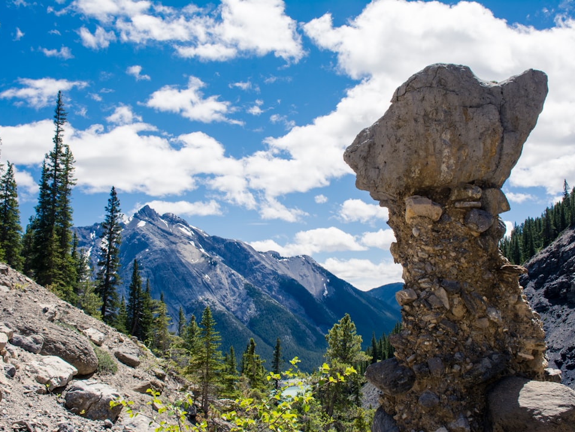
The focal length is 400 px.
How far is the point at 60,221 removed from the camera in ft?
127

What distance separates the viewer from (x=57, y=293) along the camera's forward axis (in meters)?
29.0

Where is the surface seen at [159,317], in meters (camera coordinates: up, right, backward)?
(-11.53, -14.50, -45.72)

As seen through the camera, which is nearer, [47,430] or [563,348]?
[47,430]

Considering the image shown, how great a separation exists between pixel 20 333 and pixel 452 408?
12.2 metres

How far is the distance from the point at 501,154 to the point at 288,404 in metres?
6.07

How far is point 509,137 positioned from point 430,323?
3938 millimetres

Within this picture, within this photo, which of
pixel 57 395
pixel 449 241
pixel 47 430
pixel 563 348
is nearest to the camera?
pixel 449 241

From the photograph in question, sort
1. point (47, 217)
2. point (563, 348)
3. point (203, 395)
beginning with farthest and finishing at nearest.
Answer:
point (563, 348) → point (47, 217) → point (203, 395)

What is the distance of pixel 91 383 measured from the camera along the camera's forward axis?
1216cm

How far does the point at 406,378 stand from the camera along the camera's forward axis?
23.9 feet

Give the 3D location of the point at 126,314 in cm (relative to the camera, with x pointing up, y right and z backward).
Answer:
(-1221, -1990, -4998)

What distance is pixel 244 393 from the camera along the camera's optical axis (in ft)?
79.9

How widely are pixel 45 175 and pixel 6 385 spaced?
34.9m

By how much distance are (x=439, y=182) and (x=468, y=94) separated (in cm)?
181

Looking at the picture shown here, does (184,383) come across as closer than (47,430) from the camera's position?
No

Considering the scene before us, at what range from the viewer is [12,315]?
1299 centimetres

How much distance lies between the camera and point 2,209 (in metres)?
42.7

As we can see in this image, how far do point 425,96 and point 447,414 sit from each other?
586 cm

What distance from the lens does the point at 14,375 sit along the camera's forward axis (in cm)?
1020

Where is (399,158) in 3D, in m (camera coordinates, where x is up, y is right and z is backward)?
(1.19, 2.30, -8.13)

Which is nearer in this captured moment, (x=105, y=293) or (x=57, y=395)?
(x=57, y=395)

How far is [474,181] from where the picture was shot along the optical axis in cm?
784
